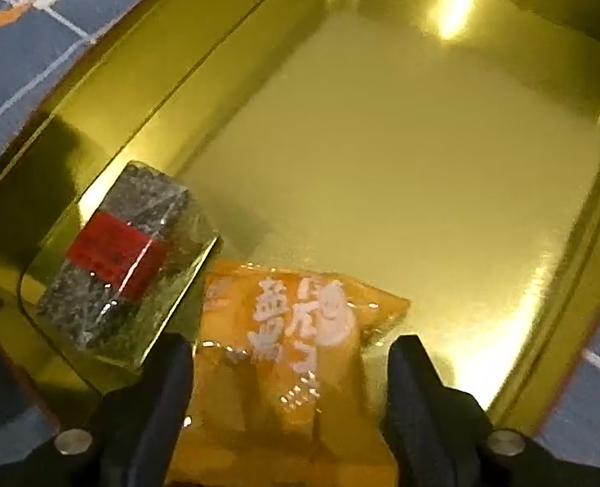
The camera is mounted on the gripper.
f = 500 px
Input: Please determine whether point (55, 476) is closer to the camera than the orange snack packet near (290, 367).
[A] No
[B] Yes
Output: B
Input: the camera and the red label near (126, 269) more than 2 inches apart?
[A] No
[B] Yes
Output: B
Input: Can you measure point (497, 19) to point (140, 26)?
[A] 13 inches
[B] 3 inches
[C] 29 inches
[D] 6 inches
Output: D
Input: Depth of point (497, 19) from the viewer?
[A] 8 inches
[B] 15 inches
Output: A
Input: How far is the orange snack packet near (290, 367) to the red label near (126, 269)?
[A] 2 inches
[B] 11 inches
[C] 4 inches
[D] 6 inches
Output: A
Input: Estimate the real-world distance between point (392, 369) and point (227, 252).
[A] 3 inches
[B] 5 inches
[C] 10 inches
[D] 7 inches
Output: A
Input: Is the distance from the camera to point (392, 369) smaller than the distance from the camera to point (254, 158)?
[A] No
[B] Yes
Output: B
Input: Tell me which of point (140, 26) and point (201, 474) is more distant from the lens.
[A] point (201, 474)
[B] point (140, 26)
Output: B
